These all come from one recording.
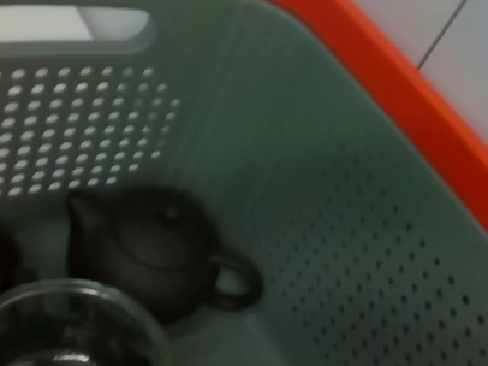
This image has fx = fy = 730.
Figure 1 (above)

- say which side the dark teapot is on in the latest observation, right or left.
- left
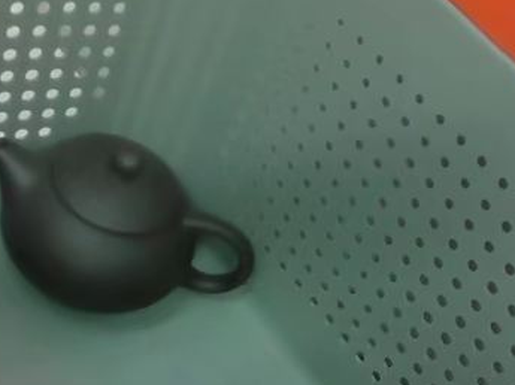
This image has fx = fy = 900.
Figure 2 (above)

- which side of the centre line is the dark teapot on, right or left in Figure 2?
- left
